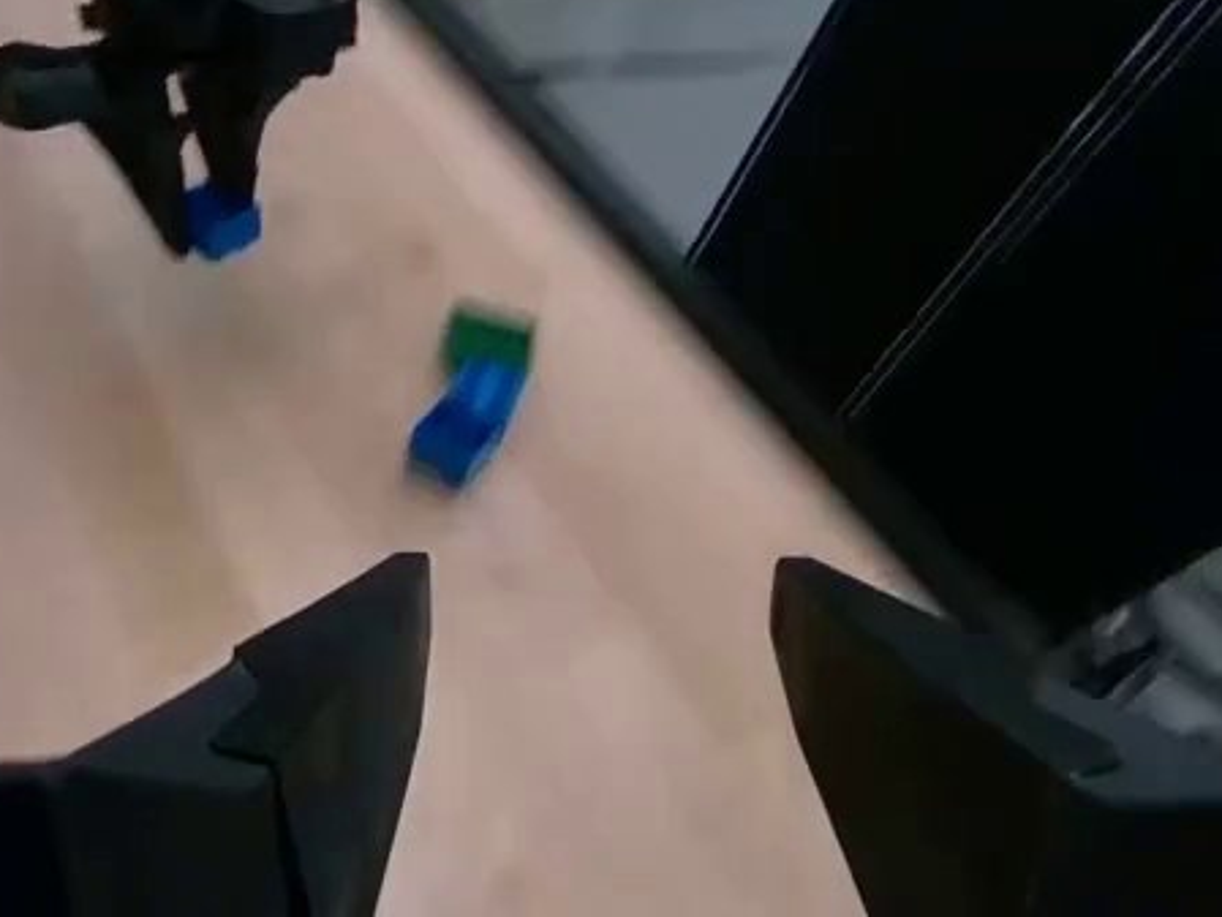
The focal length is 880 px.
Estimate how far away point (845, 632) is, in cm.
8.8
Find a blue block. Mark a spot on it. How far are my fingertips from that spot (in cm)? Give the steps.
Where the fingertips would meet: pixel (616, 585), depth ≈ 10.9 cm
Blue block: pixel (219, 221), depth ≈ 41.8 cm
Forward = object depth − fingertip depth = 41.8 − 10.9 = 30.9 cm
Right of the fingertips ≈ -15.9 cm
Down from the fingertips ≈ -12.0 cm
Distance = √(forward² + right² + down²) = √(30.9² + (-15.9)² + (-12.0)²) = 36.8 cm
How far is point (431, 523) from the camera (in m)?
0.402
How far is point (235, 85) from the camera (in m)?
0.381
